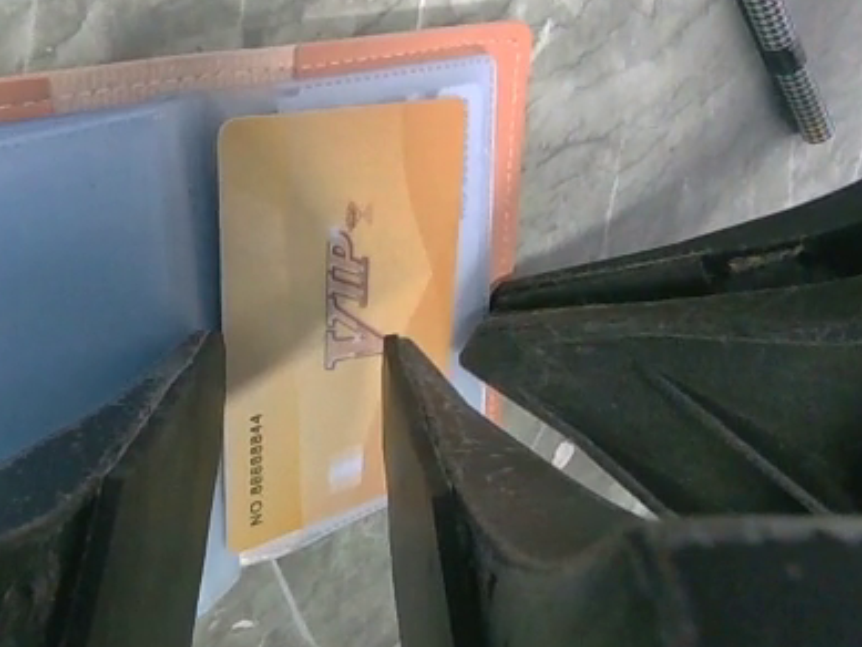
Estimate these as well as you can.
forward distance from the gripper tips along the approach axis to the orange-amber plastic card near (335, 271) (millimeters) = 21
